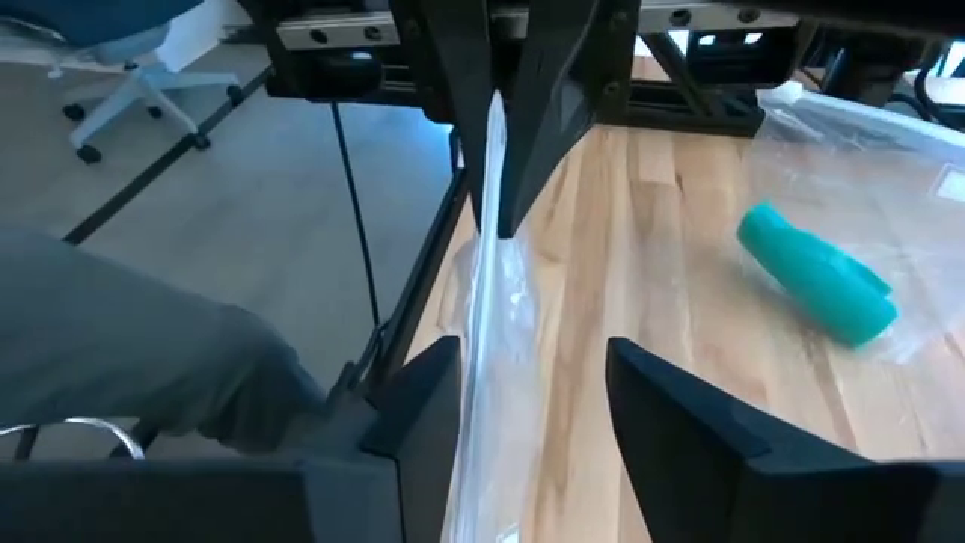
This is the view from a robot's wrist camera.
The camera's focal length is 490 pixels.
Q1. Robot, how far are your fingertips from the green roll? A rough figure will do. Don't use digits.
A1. Twenty-nine centimetres

